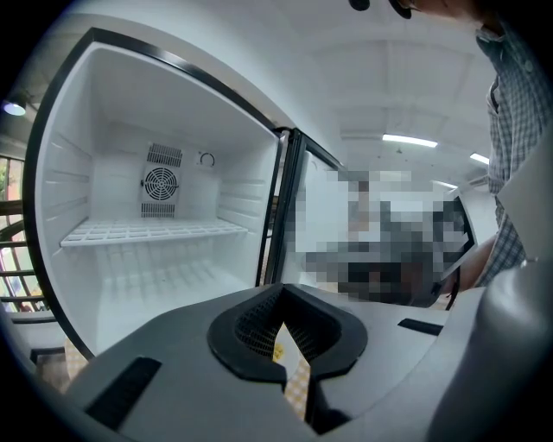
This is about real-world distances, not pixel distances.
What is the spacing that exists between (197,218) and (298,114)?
2050 mm

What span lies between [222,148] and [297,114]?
6.106 ft

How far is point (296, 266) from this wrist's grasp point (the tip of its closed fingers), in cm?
20.5

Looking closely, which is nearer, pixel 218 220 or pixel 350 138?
pixel 218 220

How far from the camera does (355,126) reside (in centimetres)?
282.6

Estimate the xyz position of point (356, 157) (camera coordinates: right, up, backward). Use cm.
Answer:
(253.4, 209.8, -373.3)

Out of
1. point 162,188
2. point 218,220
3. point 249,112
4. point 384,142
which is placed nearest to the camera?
point 249,112

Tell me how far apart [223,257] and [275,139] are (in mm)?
367

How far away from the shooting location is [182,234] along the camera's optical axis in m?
0.20

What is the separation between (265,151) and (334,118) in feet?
11.87

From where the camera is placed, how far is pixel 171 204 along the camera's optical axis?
28.8 cm

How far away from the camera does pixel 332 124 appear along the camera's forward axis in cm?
258.0

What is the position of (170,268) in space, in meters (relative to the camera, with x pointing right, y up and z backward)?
(-0.322, -0.143, -0.306)

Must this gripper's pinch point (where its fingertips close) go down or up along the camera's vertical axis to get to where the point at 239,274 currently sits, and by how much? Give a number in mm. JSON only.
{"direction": "down", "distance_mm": 99}

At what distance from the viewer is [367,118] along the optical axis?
2.36m

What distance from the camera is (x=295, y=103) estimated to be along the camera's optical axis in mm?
1475

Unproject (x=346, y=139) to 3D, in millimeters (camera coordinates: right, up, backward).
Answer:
(2087, 2541, -3435)

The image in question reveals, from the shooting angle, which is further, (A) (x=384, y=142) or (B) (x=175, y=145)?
(A) (x=384, y=142)

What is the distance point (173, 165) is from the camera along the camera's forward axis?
26.9 centimetres

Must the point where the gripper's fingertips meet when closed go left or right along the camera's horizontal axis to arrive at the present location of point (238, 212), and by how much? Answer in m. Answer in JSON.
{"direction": "left", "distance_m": 0.118}

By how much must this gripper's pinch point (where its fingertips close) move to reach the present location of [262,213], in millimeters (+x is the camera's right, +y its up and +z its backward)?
(-49, 70, -193)

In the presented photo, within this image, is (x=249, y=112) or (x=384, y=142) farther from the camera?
(x=384, y=142)

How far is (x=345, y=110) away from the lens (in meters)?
2.38

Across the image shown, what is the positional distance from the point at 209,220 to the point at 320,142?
2665 mm

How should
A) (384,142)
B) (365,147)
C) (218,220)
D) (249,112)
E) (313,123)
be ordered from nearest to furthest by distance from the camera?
(249,112) → (218,220) → (313,123) → (384,142) → (365,147)

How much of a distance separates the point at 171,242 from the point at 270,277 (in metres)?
0.30

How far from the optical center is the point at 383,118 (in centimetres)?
213.2
